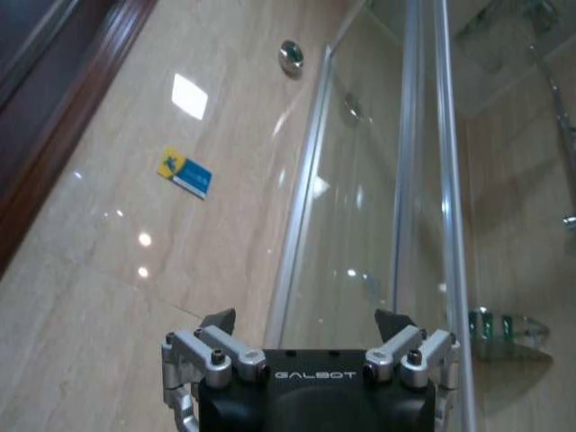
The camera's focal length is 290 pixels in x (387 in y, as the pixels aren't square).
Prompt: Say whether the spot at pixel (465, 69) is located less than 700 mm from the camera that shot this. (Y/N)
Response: N.

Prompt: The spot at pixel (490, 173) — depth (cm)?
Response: The spot at pixel (490, 173) sits about 129.0 cm away.

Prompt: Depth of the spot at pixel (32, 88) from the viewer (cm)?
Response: 65.4 cm or so.

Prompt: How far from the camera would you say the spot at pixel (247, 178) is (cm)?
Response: About 78.6 cm.

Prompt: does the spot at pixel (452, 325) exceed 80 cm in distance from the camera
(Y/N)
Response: N.

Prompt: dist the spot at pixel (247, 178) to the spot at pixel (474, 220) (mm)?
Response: Straight line: 1034 mm.

